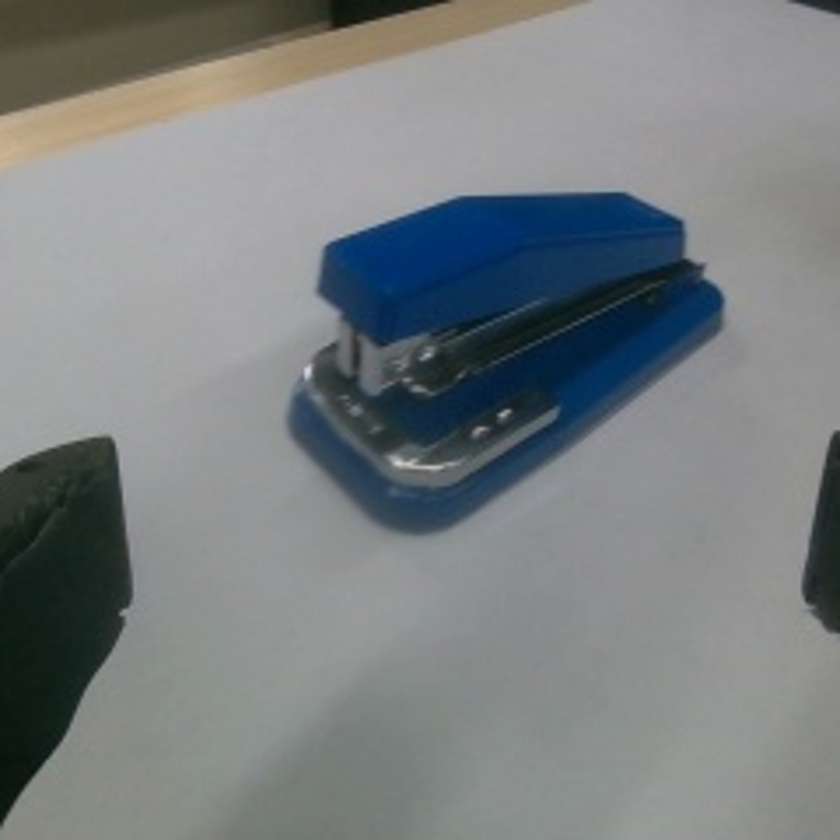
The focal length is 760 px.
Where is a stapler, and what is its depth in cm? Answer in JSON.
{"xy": [526, 302], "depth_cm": 18.0}
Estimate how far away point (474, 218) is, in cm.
17.0
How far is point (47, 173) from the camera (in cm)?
29.2
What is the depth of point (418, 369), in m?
0.17
